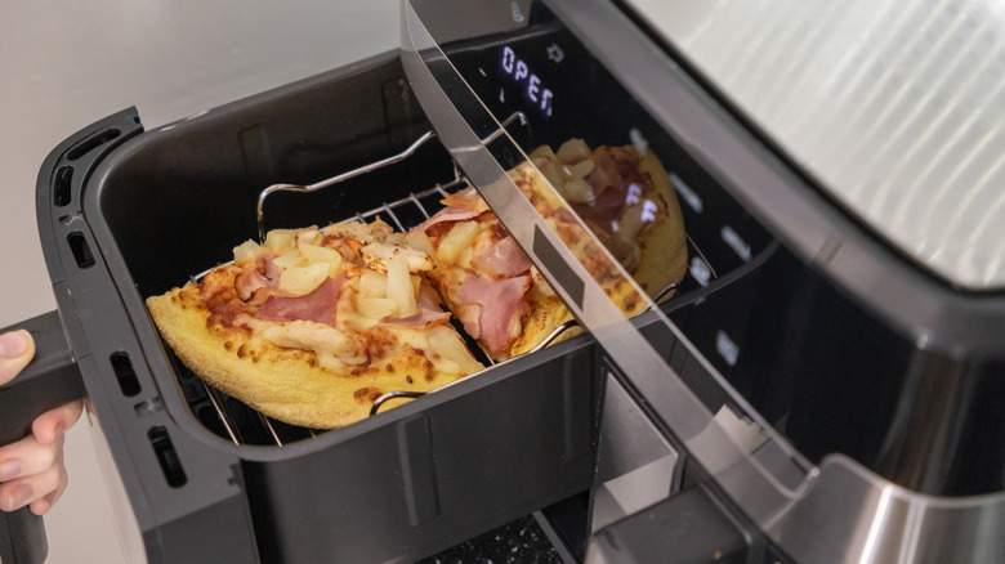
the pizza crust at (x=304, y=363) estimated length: 141 mm
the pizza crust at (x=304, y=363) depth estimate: 678 mm
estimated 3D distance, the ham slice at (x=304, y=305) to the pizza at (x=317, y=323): 14 mm
